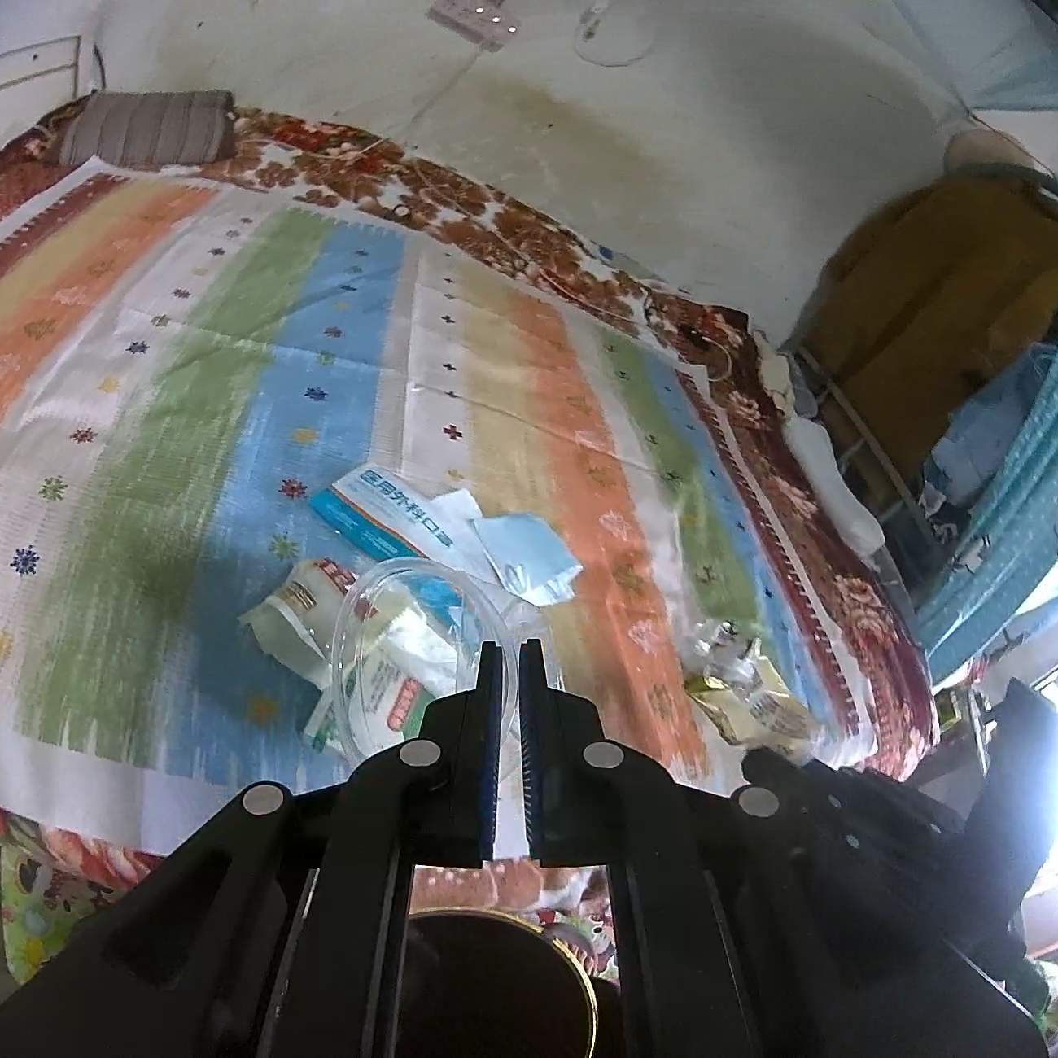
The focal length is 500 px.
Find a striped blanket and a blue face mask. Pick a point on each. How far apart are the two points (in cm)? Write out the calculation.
Striped blanket: pixel (136, 408), depth ≈ 32.1 cm
Blue face mask: pixel (526, 558), depth ≈ 42.5 cm
Gap in the image plane ≈ 34.8 cm
Depth gap = 42.5 - 32.1 = 10.4 cm
Distance = sqrt(gap in the image plane^2 + depth gap^2) = sqrt(34.8^2 + 10.4^2) = 36.3 cm
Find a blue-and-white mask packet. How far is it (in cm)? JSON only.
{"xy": [388, 513], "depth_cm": 37.8}
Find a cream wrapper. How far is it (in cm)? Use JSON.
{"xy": [303, 607], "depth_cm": 24.1}
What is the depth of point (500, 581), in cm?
41.2
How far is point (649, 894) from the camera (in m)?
0.048
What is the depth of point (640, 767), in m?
0.073
